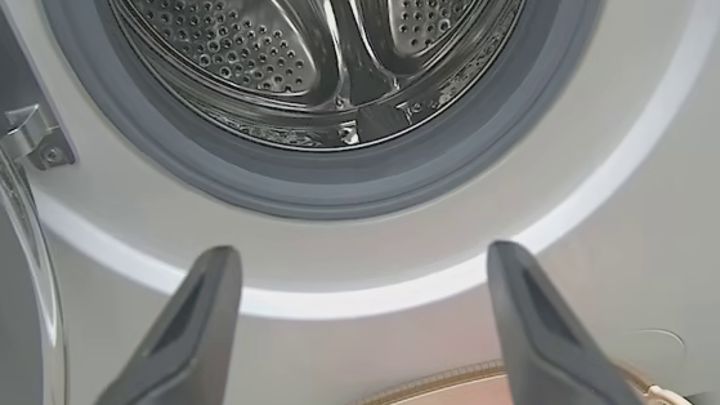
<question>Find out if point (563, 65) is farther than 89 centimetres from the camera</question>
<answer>No.</answer>
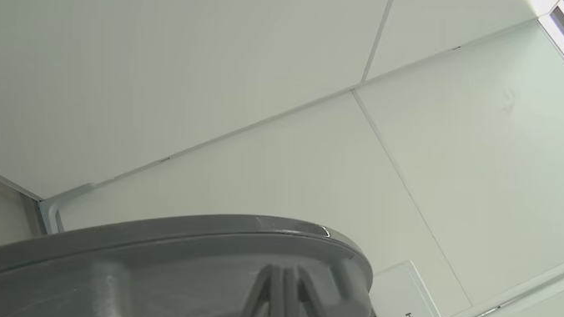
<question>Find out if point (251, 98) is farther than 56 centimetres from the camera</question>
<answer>Yes.</answer>
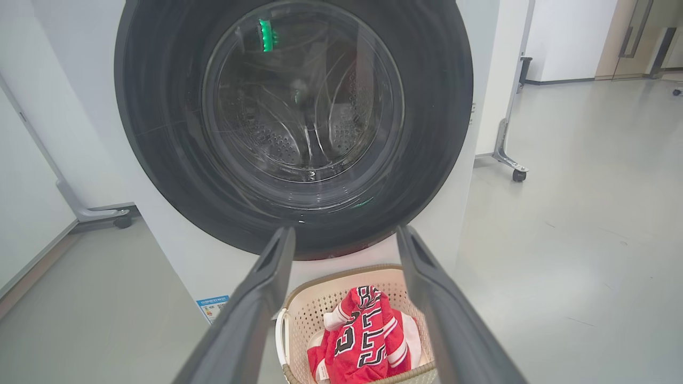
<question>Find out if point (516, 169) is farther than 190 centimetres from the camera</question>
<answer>No.</answer>
